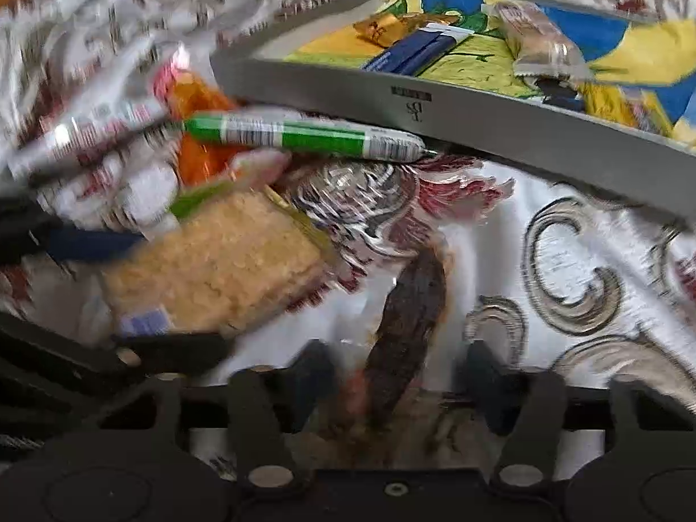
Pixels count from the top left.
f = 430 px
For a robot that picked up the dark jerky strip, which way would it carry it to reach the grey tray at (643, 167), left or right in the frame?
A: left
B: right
B: right
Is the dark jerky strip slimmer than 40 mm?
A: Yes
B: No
A: Yes
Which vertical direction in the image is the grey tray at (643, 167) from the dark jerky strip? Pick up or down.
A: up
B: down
A: up
